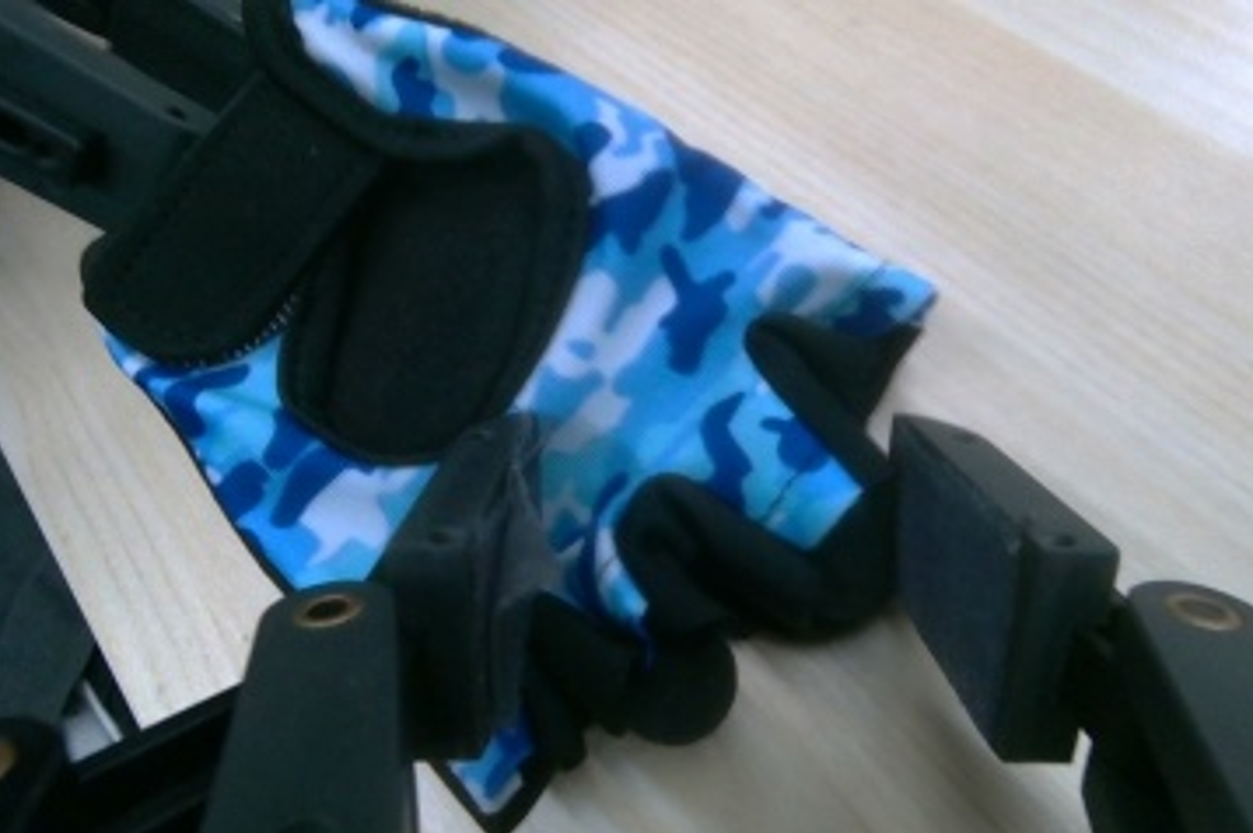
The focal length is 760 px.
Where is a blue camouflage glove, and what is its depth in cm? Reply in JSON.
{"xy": [439, 250], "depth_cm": 10.9}
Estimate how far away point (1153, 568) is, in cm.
10.2
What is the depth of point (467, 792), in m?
0.100
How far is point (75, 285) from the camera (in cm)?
15.9
